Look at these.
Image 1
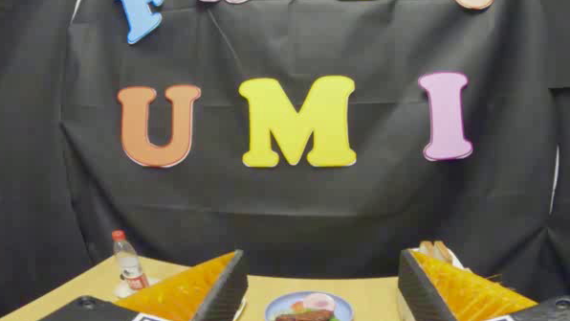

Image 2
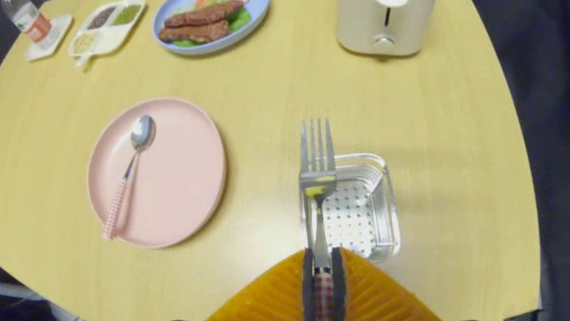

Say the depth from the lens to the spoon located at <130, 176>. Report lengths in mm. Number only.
373
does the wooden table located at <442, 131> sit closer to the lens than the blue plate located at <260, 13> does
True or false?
True.
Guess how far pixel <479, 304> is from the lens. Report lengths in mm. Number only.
256
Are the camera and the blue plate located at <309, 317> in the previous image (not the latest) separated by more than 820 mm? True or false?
False.
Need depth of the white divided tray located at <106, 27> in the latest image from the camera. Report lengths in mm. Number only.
479
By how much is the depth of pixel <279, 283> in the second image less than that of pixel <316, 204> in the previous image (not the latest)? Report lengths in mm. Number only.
816
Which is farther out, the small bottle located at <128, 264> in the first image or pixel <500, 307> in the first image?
small bottle located at <128, 264> in the first image
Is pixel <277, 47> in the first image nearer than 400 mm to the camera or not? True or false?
False.
